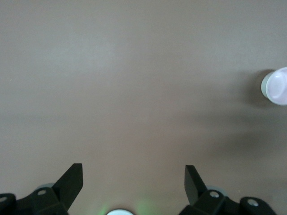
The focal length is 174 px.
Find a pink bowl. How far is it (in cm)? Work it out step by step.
Pixel: (278, 86)
Endpoints: (273, 71), (273, 103)
Span in the image = 103 - 71 = 32 px
Physical span ≈ 10.6 cm
Depth = focal length * physical span / span in the image = 174 * 10.6 / 32 = 57.6 cm
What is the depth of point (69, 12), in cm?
56.3
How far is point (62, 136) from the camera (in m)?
0.651
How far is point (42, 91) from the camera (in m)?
0.618
